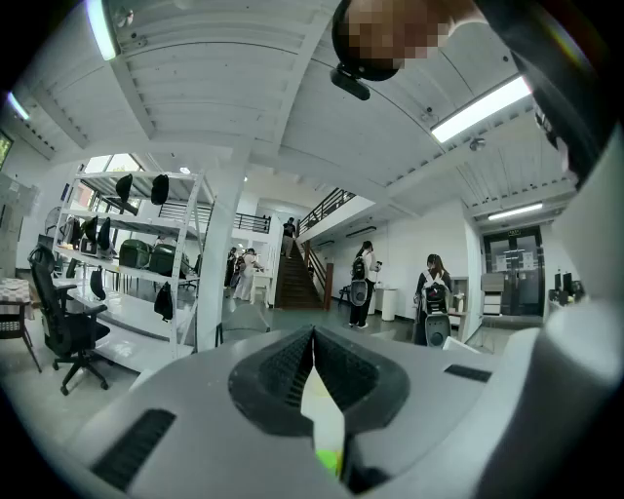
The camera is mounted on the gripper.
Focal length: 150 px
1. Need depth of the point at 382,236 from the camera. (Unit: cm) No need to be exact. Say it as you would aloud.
Three hundred seventy-eight centimetres.
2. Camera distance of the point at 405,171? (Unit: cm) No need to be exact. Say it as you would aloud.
One hundred ninety-five centimetres.
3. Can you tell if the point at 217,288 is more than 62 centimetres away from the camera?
Yes.
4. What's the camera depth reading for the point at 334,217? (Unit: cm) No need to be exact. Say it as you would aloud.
Three hundred ninety-nine centimetres.
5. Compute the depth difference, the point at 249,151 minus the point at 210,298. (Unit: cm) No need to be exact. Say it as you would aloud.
Thirty-two centimetres.
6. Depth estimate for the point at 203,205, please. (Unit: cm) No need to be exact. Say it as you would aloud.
One hundred fifty-one centimetres.
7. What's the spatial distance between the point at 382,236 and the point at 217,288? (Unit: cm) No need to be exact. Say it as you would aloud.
Three hundred ninety centimetres.
